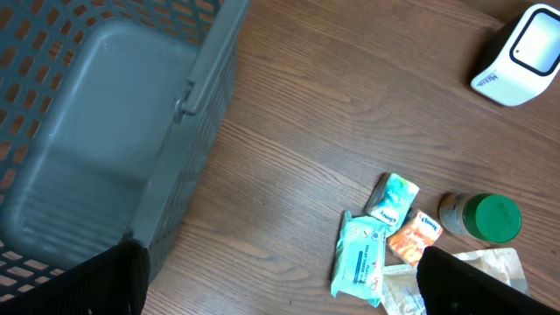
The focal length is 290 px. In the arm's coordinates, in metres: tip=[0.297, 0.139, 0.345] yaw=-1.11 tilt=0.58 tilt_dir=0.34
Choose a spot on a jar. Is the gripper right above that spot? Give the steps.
Jar: pixel (481, 215)
Where the gripper would land: (262, 207)
Offset right in the image ≈ 0.295 m
Offset up in the image ≈ -0.006 m
Image right, in the arm's axes = (cos(yaw), sin(yaw)) = (cos(-1.11), sin(-1.11)) = (0.445, -0.896)
Image up, in the arm's axes = (-sin(yaw), cos(yaw)) = (0.896, 0.445)
Move = offset right × image right + offset up × image up = 0.295 × (0.445, -0.896) + (-0.006) × (0.896, 0.445) = (0.126, -0.267) m
Goal = tip + move = (0.297, 0.139) + (0.126, -0.267) = (0.423, -0.128) m
Length of the move = √(0.126² + (-0.267)²) = 0.295 m
Lined up (within 0.02 m)? 0.295 ≥ 0.02, so no
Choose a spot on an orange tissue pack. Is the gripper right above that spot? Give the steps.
Orange tissue pack: pixel (418, 233)
Where the gripper would land: (262, 207)
Offset right in the image ≈ 0.236 m
Offset up in the image ≈ -0.036 m
Image right, in the arm's axes = (cos(yaw), sin(yaw)) = (cos(-1.11), sin(-1.11)) = (0.445, -0.896)
Image up, in the arm's axes = (-sin(yaw), cos(yaw)) = (0.896, 0.445)
Move = offset right × image right + offset up × image up = 0.236 × (0.445, -0.896) + (-0.036) × (0.896, 0.445) = (0.073, -0.227) m
Goal = tip + move = (0.297, 0.139) + (0.073, -0.227) = (0.370, -0.088) m
Length of the move = √(0.073² + (-0.227)²) = 0.238 m
Lined up (within 0.02 m)? 0.238 ≥ 0.02, so no
